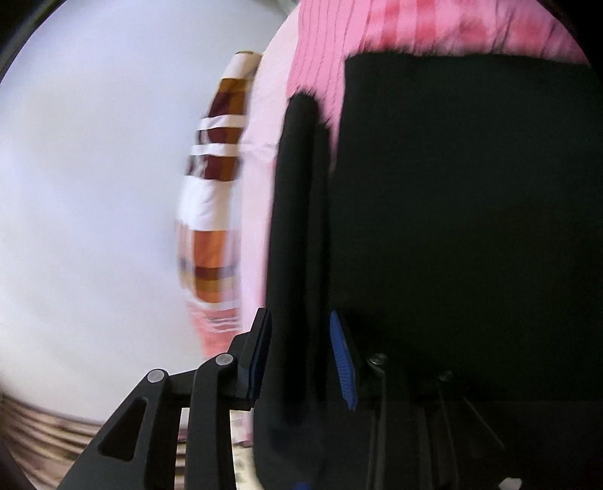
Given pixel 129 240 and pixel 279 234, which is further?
pixel 129 240

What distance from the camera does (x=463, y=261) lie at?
0.068 m

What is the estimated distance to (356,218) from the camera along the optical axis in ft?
0.371

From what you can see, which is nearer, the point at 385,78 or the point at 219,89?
the point at 385,78

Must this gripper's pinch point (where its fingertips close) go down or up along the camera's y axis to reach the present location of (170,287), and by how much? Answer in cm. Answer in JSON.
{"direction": "down", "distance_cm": 5.9}

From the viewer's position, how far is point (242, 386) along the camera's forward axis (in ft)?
0.214

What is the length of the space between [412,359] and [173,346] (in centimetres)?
87.8

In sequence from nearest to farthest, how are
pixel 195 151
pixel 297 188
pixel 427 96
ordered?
pixel 427 96 → pixel 297 188 → pixel 195 151

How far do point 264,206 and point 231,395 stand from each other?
0.245m

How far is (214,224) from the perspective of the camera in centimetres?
44.7

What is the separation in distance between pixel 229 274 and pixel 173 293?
0.281 meters

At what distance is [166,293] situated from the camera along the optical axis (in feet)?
2.068

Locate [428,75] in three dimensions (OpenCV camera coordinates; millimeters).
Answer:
(56, -79, 67)

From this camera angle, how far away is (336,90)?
124 millimetres

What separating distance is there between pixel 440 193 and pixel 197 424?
10.8 cm

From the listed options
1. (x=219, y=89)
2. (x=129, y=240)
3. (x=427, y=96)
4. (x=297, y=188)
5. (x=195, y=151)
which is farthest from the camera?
(x=129, y=240)

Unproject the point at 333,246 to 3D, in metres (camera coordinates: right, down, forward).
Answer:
(0.019, -0.005, 0.129)

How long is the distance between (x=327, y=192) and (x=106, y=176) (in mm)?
615

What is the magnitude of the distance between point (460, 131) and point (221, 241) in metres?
0.458

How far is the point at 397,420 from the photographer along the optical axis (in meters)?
0.047

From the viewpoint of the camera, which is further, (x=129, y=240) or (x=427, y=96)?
(x=129, y=240)

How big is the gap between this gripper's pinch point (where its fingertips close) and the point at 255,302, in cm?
23.3

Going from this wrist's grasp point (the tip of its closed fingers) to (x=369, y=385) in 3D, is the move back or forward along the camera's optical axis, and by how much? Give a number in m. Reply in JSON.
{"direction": "back", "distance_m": 0.063}

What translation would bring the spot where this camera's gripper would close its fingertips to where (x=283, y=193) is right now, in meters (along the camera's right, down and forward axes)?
(-0.012, -0.077, 0.018)

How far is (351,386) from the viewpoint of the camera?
6.8cm

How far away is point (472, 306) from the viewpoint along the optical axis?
0.064 m

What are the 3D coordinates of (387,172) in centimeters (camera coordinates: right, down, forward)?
(4.0, -3.8, 9.5)
